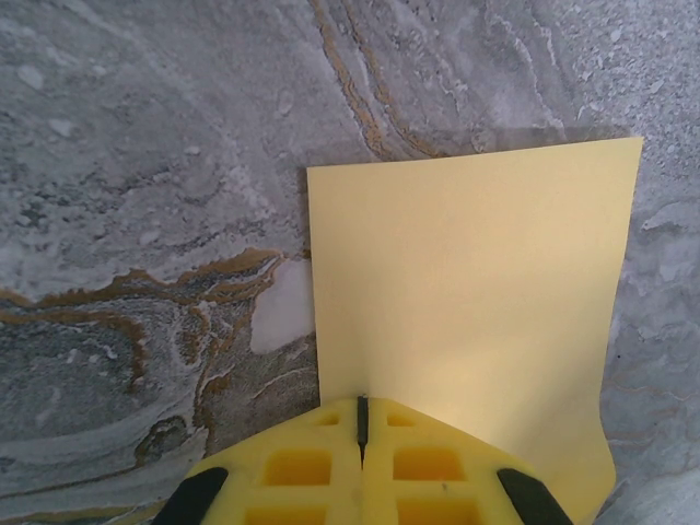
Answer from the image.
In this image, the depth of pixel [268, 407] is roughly 3.3 in.
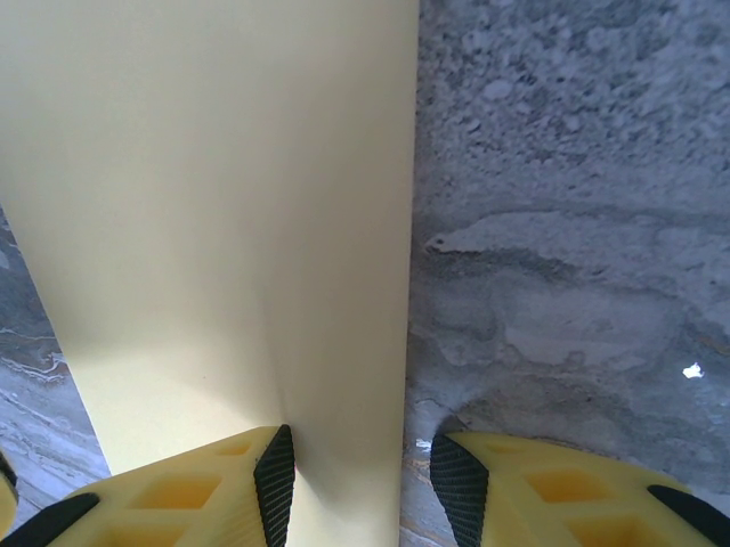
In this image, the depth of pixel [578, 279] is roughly 2.6 in.
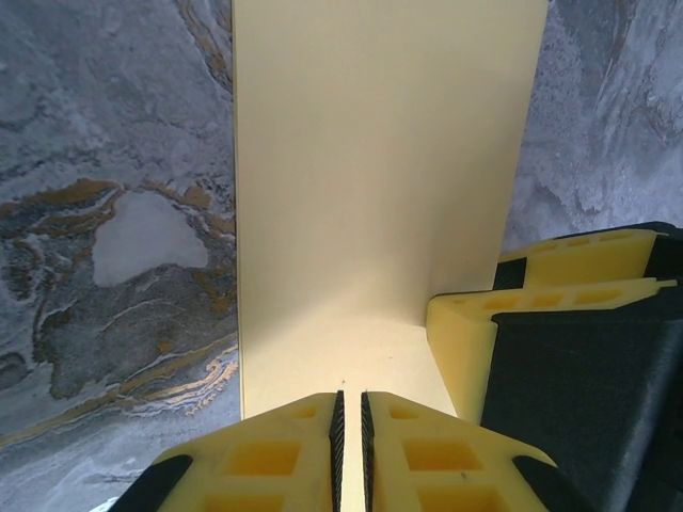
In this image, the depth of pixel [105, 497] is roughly 3.6 in.
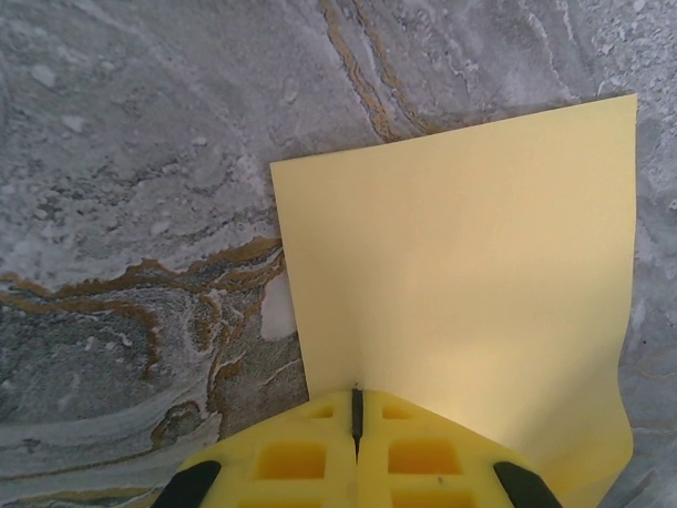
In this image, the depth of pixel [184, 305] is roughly 3.0 in.
